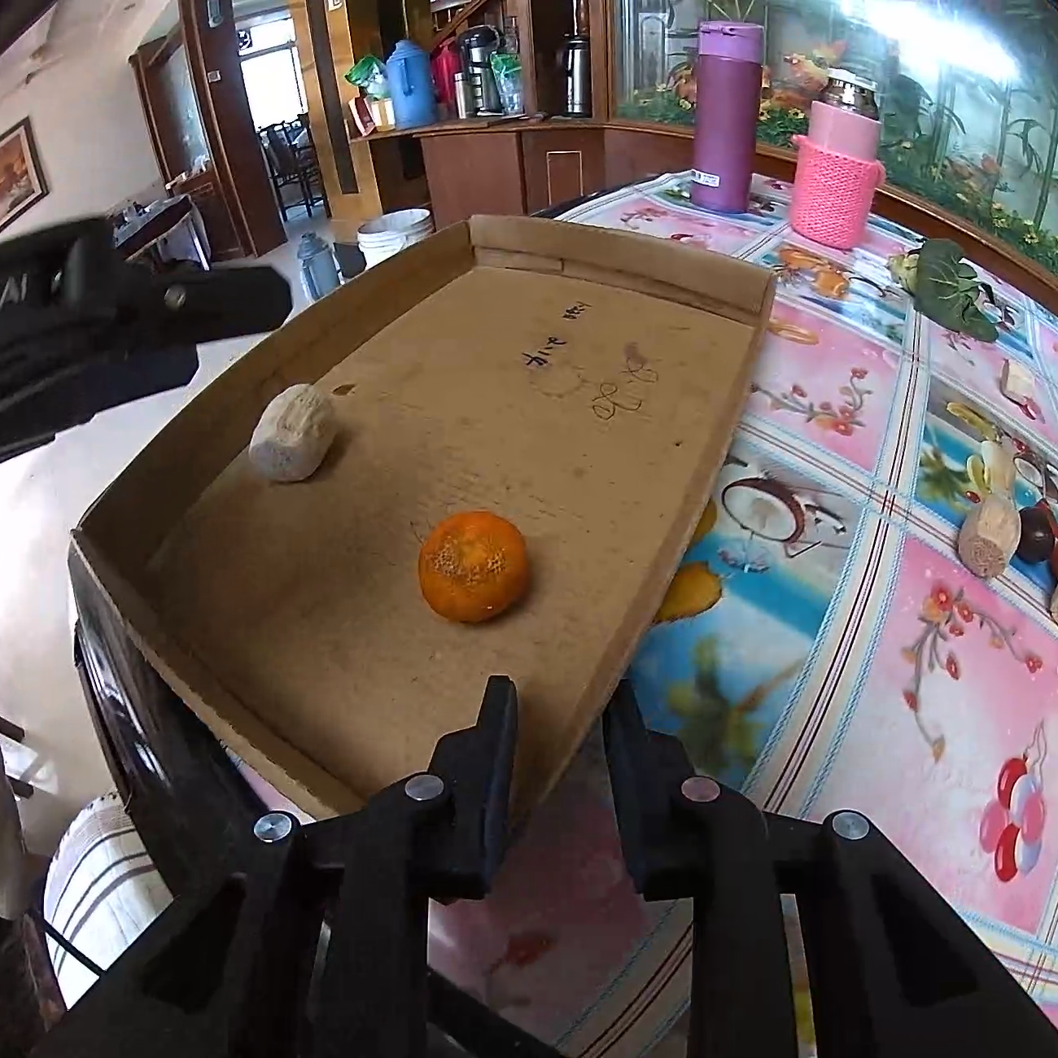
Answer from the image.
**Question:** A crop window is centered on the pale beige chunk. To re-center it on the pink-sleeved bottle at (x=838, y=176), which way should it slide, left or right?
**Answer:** right

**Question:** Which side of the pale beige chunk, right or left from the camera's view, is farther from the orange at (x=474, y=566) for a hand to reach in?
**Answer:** left

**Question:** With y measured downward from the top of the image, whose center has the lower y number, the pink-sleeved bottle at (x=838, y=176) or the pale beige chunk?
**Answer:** the pink-sleeved bottle

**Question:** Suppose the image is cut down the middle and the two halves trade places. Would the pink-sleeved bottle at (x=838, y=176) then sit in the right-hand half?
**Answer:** no

